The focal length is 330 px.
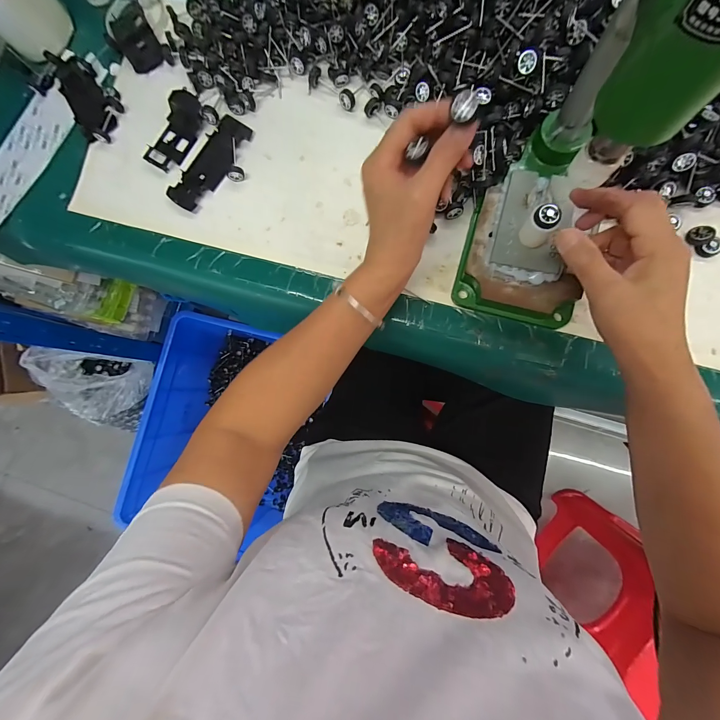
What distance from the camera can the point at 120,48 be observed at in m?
0.432

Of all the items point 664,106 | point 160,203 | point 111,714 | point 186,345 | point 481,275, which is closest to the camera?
point 111,714

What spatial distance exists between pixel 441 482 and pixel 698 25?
1.218ft

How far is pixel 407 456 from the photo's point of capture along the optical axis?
0.430 meters

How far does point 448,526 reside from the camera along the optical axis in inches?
11.44

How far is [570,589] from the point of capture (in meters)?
1.004

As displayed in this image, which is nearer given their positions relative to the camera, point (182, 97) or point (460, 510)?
point (460, 510)

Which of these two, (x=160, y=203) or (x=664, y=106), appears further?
(x=160, y=203)

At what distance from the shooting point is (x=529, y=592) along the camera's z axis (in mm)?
226

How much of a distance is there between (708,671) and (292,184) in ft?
1.785

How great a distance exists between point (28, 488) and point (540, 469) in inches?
68.47

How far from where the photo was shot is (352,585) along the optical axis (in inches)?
7.96

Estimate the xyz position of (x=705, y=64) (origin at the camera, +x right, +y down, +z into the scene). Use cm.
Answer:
(14.4, -12.3, 13.6)

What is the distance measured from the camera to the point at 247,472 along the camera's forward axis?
27.0cm

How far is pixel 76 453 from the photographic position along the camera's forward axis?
133.0cm

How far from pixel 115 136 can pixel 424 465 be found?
58.0 centimetres

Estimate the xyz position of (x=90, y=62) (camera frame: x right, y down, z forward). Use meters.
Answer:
(-0.360, -0.396, 0.436)

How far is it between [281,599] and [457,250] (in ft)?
1.119

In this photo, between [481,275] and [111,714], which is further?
[481,275]

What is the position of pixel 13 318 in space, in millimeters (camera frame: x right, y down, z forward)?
(-596, -71, 563)

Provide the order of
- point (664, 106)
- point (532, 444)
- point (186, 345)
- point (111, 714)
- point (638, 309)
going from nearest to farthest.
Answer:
point (111, 714) < point (664, 106) < point (638, 309) < point (532, 444) < point (186, 345)

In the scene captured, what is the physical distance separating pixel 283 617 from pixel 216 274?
0.345 m

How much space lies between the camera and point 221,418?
28.2 cm
